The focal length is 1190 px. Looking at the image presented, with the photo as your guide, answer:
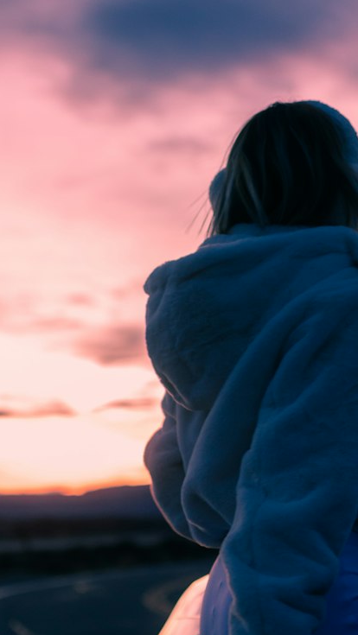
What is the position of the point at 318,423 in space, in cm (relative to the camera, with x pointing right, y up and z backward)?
(23, -17, -194)

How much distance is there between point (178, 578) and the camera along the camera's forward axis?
27.0m

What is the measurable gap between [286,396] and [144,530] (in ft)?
255

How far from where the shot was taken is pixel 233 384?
6.82 ft

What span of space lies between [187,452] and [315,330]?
441 millimetres

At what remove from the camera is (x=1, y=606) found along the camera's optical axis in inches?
756

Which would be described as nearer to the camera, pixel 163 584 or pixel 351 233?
pixel 351 233

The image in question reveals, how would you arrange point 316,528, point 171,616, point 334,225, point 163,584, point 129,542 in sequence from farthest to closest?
point 129,542, point 163,584, point 171,616, point 334,225, point 316,528

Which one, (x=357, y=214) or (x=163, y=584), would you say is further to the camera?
(x=163, y=584)

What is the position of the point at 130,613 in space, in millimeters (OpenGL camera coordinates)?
(-689, -4308, -17660)

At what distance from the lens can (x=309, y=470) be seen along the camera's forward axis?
6.29 ft

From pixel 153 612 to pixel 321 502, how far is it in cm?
1657

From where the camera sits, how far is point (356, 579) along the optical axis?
2.00m

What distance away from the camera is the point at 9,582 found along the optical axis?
85.3ft

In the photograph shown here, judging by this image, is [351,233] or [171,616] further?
[171,616]

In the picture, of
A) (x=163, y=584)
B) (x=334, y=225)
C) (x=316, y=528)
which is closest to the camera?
(x=316, y=528)

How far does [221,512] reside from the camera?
216 cm

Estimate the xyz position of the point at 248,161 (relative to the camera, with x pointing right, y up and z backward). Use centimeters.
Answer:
(14, 31, -235)

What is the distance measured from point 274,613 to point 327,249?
0.64 m

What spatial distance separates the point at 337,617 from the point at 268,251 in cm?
63

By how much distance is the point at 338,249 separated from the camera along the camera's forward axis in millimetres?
2084

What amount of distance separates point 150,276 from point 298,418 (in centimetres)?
46

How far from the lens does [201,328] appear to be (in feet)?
6.90
